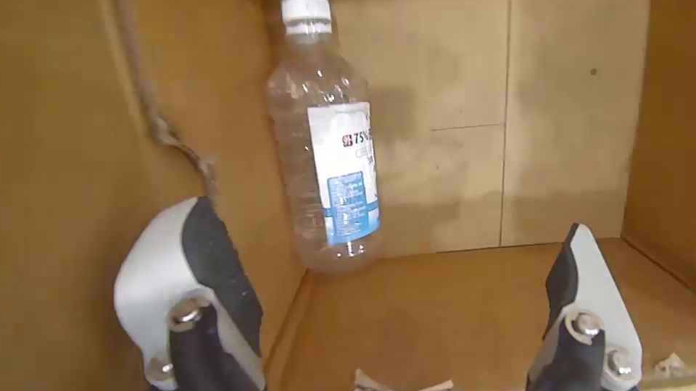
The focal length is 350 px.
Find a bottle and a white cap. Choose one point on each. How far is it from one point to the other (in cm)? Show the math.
Bottle: at (317, 99), depth ≈ 22.1 cm
White cap: at (299, 6), depth ≈ 21.0 cm
Gap in the image plane ≈ 5.6 cm
Depth gap = 22.1 - 21.0 = 1.1 cm
Straight-line distance = sqrt(gap in the image plane^2 + depth gap^2) = sqrt(5.6^2 + 1.1^2) = 5.7 cm
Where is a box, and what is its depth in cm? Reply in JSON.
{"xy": [618, 30], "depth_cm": 25.4}
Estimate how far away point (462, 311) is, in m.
0.239
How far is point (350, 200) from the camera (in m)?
0.239
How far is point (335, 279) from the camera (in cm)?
27.9
